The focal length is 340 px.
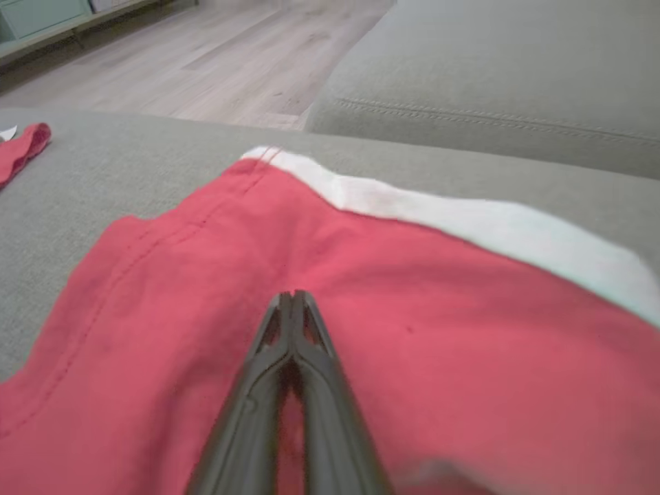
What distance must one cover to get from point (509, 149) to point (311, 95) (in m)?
0.98

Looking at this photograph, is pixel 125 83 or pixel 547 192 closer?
pixel 547 192

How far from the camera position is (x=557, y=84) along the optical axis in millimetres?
360

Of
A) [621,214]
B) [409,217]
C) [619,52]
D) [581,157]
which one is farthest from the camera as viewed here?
[619,52]

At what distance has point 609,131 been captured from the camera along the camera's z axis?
1.090ft

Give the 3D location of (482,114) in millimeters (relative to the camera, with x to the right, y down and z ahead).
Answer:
(146, -128, 359)

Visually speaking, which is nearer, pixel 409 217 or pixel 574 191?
pixel 409 217

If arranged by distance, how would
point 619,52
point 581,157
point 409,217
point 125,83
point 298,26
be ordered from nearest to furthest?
point 409,217, point 581,157, point 619,52, point 125,83, point 298,26

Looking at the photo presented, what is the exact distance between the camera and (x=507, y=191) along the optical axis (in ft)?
0.72

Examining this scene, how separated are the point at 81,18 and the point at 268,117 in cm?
144.5

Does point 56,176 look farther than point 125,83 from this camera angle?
No

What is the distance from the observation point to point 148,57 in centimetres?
164.0

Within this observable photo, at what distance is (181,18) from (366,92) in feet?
7.91

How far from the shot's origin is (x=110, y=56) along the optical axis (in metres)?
1.69

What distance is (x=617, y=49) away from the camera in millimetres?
392

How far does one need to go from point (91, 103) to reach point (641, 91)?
159.3 cm

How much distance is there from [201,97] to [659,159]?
1298 mm

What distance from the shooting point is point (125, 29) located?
82.13 inches

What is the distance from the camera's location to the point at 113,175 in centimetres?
21.0

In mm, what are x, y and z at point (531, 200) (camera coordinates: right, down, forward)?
(116, -27, 214)

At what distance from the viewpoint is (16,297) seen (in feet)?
0.45

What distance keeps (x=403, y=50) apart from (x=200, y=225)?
0.39 meters

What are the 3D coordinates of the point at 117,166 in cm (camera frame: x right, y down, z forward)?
(-14.4, -5.5, 21.9)
